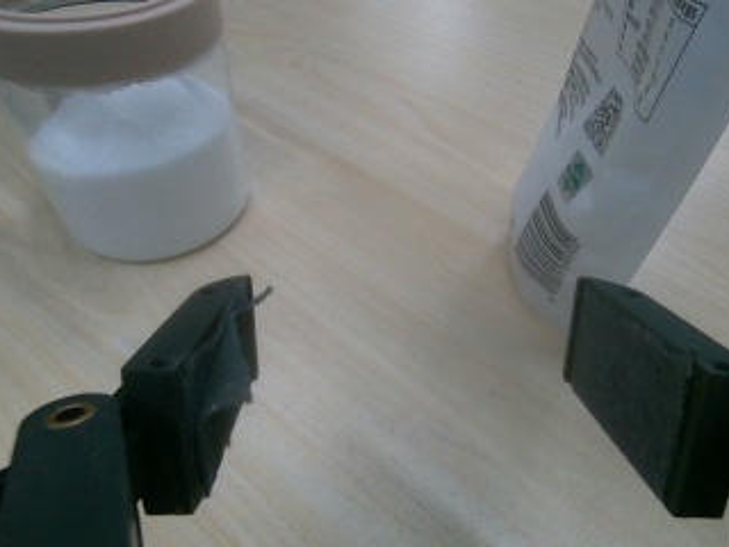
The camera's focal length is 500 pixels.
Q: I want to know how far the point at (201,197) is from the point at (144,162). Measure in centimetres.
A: Approximately 2.7 cm
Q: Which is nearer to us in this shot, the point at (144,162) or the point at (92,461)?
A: The point at (92,461)
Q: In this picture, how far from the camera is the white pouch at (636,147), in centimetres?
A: Approximately 12.5 cm
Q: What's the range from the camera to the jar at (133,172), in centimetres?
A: Approximately 17.0 cm
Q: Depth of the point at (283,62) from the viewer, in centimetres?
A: Approximately 32.5 cm
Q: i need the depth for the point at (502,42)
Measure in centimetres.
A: Approximately 35.9 cm
